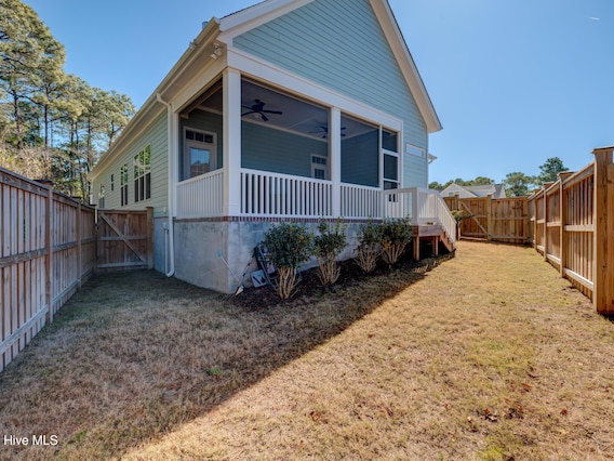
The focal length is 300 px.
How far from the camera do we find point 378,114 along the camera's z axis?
8.72m

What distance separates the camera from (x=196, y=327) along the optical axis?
4044 mm

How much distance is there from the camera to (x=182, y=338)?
3679mm

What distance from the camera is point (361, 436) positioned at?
77.4 inches

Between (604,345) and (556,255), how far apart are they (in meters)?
4.14

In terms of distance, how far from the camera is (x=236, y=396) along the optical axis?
96.3 inches

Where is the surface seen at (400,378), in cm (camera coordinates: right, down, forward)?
(84, 133, 267)

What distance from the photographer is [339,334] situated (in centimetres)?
365

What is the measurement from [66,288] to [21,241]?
240 centimetres

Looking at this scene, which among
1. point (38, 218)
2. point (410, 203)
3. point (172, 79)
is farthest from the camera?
point (410, 203)

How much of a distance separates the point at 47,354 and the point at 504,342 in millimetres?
4962

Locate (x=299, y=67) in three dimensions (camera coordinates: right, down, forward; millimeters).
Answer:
(-160, -3734, 6776)

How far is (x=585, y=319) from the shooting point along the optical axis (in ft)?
11.7

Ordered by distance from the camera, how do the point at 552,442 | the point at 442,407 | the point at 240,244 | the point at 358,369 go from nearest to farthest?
the point at 552,442, the point at 442,407, the point at 358,369, the point at 240,244

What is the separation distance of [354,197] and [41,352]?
6.55m

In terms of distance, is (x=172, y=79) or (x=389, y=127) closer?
(x=172, y=79)

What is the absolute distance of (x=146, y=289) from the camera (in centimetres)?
639

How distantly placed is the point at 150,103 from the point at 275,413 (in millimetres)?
8599

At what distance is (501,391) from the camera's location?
7.89 feet

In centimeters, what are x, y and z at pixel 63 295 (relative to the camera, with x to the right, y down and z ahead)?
(-409, 110, 497)

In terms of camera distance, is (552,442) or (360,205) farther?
(360,205)

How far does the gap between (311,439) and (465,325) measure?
104 inches
